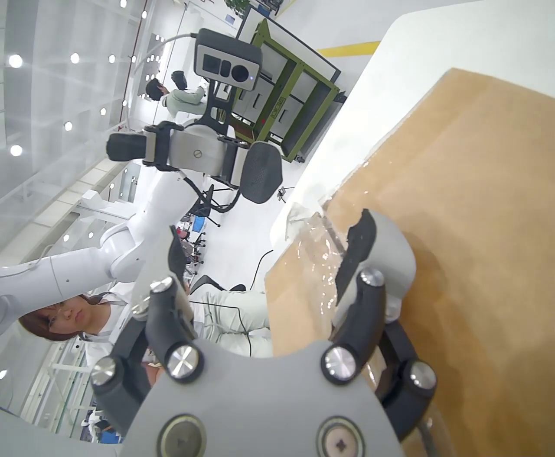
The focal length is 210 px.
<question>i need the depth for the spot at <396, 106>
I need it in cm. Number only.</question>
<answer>32.2</answer>
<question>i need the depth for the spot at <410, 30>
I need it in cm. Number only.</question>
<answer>32.6</answer>
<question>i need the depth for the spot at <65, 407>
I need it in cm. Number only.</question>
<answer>310.3</answer>
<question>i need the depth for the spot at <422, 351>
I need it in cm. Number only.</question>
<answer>8.2</answer>
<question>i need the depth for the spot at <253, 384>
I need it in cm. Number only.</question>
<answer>5.3</answer>
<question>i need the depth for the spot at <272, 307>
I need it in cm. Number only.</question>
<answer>21.1</answer>
